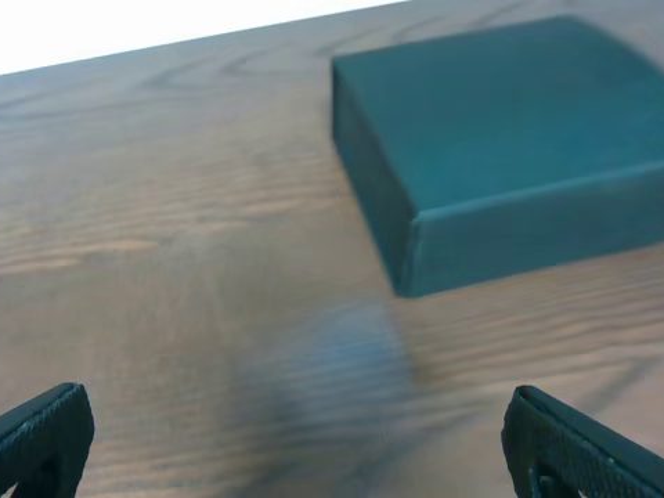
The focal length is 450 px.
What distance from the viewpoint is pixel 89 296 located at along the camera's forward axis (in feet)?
1.005

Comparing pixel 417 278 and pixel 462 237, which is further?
pixel 417 278

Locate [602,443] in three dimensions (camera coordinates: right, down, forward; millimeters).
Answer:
(41, 30, 72)

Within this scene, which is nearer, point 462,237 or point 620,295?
point 462,237

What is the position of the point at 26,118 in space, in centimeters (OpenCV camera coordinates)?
(-32.8, -14.1, 45.3)

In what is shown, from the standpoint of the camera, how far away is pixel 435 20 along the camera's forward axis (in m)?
0.570

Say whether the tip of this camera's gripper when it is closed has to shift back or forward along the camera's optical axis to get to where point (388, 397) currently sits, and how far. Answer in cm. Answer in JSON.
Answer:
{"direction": "forward", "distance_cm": 16.7}

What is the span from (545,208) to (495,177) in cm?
3.4

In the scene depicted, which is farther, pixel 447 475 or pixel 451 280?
pixel 451 280

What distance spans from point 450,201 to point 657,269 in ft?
0.583

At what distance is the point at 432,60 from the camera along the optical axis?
328mm

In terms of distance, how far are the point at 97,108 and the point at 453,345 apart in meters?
0.427

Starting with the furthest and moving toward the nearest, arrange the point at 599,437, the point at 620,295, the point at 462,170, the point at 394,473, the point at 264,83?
the point at 264,83 > the point at 620,295 > the point at 462,170 > the point at 394,473 > the point at 599,437

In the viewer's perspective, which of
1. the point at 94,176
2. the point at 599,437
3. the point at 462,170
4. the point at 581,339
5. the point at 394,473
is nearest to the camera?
the point at 599,437

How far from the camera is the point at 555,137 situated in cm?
27.3

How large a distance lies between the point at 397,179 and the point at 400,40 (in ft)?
1.143

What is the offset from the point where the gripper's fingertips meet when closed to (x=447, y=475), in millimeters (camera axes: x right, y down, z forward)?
(68, 83, 141)

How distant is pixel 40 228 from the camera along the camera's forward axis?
13.77 inches

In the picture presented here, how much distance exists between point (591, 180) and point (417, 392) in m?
0.151

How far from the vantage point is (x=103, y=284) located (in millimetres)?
314

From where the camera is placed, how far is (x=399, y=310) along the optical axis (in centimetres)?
29.9

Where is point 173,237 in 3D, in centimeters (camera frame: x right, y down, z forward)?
(-12.4, -0.9, 34.1)

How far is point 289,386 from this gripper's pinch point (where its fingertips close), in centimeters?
17.8

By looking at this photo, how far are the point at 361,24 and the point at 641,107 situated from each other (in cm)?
37.3

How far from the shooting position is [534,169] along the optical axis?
10.13 inches

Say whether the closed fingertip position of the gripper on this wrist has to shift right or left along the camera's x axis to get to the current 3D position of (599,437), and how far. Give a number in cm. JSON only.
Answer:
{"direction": "right", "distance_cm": 5.1}

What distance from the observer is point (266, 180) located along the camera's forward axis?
0.383m
